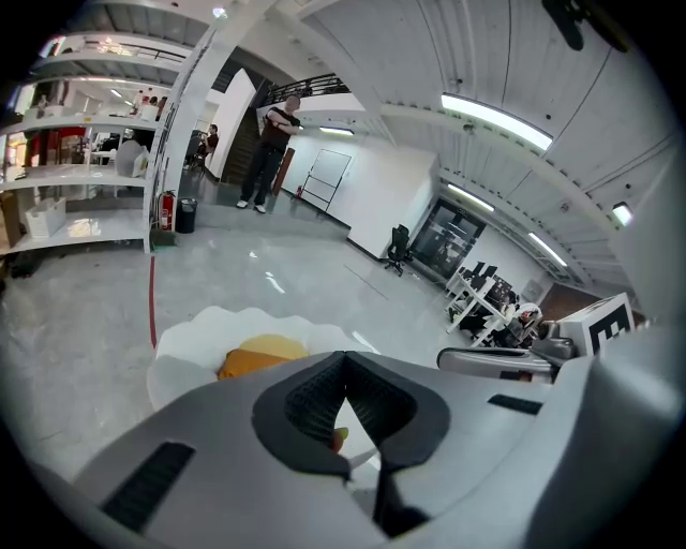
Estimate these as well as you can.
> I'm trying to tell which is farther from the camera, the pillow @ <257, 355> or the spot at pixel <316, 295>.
the spot at pixel <316, 295>
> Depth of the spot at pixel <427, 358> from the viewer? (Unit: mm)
about 1460 mm
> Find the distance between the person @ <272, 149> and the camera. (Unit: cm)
about 167.5 cm
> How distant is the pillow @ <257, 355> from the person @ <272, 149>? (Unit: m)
about 2.291 m
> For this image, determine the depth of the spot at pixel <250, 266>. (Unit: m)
about 1.453 m
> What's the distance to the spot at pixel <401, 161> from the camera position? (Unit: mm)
about 3130 mm
